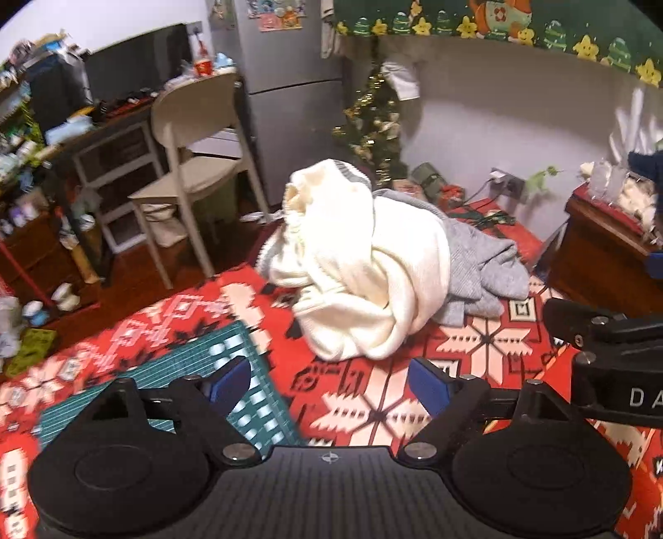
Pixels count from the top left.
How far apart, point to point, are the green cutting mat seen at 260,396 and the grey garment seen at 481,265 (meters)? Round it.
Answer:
0.27
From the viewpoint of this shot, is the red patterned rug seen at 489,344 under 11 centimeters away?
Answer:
nope
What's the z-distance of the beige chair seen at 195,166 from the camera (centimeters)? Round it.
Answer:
100
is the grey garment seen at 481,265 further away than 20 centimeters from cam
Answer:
yep
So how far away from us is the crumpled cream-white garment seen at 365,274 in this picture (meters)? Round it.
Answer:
0.24
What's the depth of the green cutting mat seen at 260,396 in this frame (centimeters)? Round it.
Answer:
25
